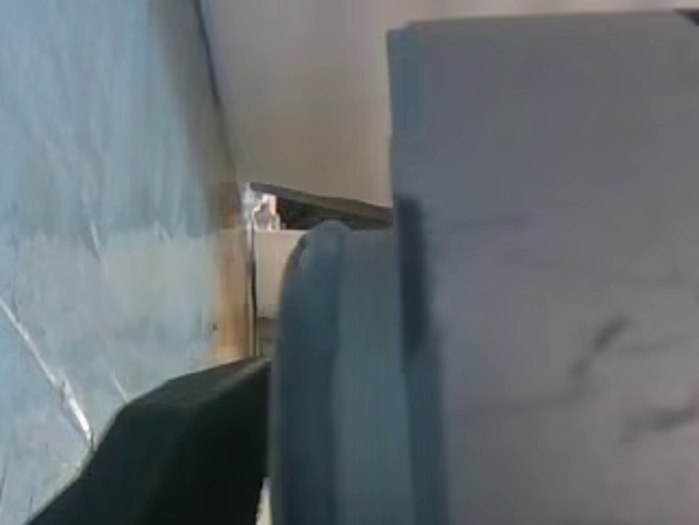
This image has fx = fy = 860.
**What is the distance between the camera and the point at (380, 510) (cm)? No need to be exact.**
About 6 cm.

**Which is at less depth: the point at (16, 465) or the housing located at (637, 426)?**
The housing located at (637, 426), I think.

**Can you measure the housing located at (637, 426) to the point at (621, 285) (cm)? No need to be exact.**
roughly 1 cm

